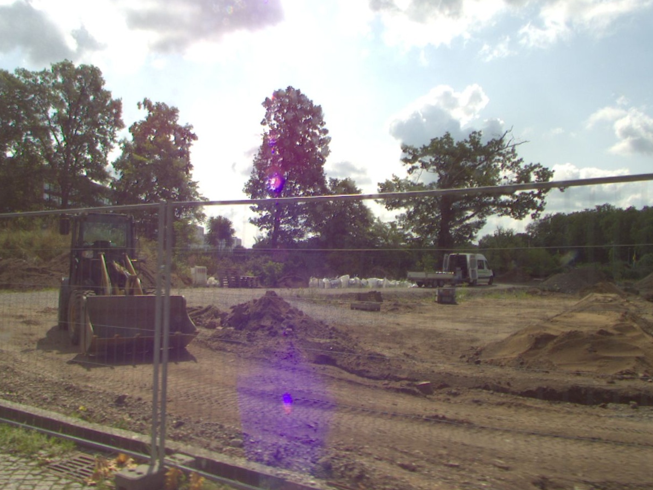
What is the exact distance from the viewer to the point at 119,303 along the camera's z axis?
29.6ft

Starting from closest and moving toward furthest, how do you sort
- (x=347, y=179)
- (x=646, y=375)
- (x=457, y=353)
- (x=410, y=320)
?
(x=646, y=375)
(x=457, y=353)
(x=410, y=320)
(x=347, y=179)

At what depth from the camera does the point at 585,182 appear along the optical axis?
2.76 m

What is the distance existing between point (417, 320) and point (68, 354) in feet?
48.5

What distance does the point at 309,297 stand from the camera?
2820cm

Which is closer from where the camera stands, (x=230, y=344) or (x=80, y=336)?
(x=80, y=336)

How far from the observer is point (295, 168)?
233ft

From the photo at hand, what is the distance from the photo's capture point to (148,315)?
942 centimetres

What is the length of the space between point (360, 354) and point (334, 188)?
48149 millimetres

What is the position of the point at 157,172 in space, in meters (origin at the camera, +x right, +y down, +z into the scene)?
(-19.59, -8.08, 61.02)

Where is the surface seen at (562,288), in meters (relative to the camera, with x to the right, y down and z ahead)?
(19.70, 3.54, 47.27)

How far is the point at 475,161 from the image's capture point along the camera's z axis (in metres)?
66.7

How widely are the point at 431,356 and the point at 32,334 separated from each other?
8630 mm

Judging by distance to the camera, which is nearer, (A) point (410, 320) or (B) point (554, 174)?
(A) point (410, 320)

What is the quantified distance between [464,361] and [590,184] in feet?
32.8

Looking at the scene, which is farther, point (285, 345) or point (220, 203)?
point (285, 345)

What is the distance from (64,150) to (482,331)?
61492 millimetres

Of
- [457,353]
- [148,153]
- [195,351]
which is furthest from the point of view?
[148,153]

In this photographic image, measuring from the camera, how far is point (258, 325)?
42.1 feet

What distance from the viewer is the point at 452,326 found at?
19.6 metres

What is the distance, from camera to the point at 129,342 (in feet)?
28.3

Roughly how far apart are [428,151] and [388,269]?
23685 mm

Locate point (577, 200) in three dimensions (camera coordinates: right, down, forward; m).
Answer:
(1.23, -0.21, 2.80)
